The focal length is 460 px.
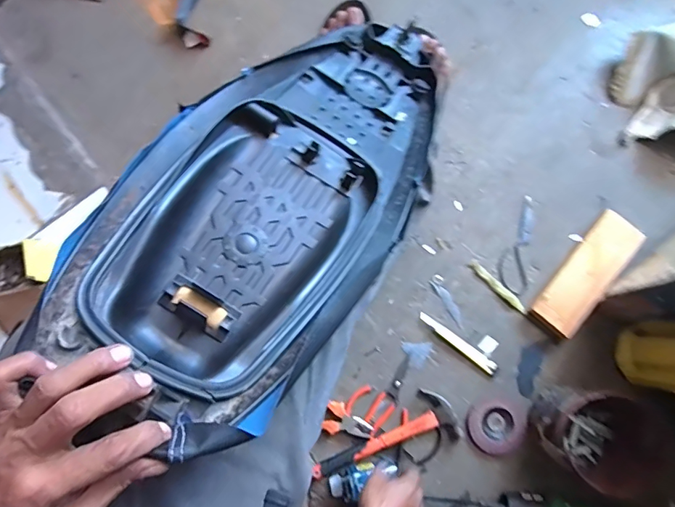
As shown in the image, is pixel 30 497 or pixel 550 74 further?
pixel 550 74

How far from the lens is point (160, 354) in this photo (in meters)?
0.429

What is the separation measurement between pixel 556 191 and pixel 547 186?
0.018 meters

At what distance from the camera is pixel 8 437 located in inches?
10.90

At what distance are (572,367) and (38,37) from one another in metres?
1.220

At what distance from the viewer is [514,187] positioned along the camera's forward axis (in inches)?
34.26

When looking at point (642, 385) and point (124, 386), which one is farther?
point (642, 385)

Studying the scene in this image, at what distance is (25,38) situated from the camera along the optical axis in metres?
0.937

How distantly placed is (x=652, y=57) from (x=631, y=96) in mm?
76

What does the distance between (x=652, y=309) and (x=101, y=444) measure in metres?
0.742

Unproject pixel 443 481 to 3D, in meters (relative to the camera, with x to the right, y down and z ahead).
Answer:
(0.180, 0.390, 0.779)

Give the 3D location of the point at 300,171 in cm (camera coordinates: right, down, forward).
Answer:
(-4.3, -9.6, 53.1)

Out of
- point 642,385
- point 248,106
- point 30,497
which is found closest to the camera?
point 30,497

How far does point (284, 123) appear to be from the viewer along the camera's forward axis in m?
0.554

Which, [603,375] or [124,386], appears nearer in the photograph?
[124,386]

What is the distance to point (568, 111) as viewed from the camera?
34.97 inches

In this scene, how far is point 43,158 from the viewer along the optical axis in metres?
0.872

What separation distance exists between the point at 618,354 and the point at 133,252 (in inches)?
31.56

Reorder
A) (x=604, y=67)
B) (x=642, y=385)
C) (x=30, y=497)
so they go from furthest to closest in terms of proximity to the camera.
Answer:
(x=604, y=67), (x=642, y=385), (x=30, y=497)

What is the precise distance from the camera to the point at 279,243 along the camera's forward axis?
0.495 meters

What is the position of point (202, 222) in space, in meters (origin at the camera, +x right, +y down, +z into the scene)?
(-0.142, -0.032, 0.478)

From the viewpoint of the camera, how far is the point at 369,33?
0.734 metres

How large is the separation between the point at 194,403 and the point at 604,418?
2.351 feet
